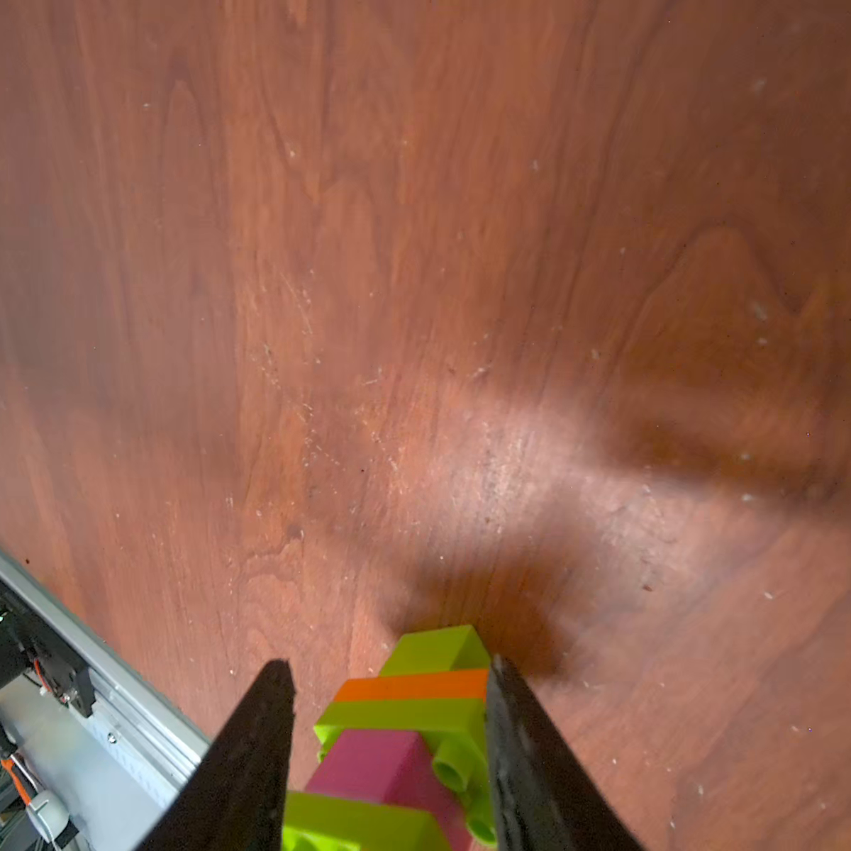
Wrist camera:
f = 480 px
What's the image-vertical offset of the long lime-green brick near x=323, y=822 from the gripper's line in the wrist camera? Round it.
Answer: 4 cm down.
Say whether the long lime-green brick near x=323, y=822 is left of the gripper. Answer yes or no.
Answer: Yes.
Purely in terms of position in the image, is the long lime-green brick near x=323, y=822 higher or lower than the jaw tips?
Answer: Lower.
